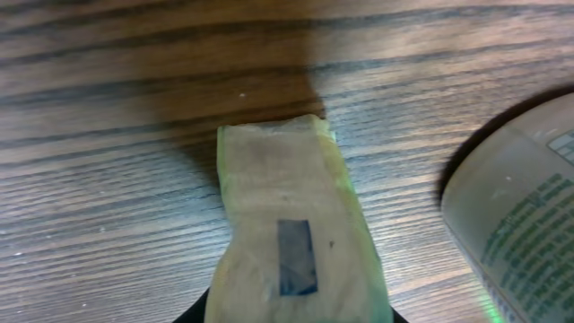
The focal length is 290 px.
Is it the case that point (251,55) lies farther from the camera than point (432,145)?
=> No.
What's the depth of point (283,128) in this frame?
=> Roughly 74 millimeters.
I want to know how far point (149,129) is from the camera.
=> Roughly 69 millimeters.
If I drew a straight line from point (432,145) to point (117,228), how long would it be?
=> Roughly 99 millimeters.
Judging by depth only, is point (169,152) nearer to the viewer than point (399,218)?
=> Yes.
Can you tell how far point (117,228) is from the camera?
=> Roughly 90 millimeters.
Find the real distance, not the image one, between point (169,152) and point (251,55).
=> Roughly 33 millimeters.
